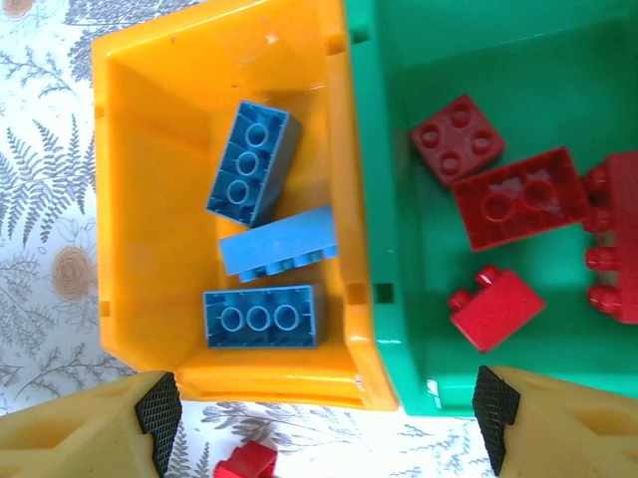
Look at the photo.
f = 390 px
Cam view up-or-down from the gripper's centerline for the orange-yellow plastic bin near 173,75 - up
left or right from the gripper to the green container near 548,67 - right
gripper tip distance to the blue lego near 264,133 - 16cm
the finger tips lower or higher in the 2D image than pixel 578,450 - higher
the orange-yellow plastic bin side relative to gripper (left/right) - left
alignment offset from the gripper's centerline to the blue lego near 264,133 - left by 3cm, up by 3cm
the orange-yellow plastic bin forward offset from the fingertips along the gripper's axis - 14cm
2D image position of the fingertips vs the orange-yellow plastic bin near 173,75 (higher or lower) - lower
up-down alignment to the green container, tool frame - up by 7cm
